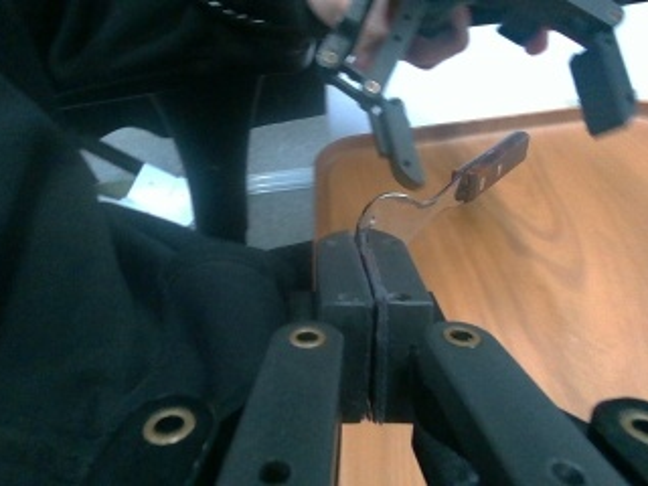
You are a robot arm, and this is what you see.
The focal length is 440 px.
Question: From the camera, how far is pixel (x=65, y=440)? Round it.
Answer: It's roughly 20 cm from the lens.

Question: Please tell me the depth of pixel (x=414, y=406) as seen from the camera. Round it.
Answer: That's 8 cm.

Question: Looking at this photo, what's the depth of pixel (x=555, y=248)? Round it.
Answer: About 26 cm from the camera.

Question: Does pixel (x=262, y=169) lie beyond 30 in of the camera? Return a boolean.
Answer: true

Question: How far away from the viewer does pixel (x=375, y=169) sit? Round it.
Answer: Estimated at 33 cm.

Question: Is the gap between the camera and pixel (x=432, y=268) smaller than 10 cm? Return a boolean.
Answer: false

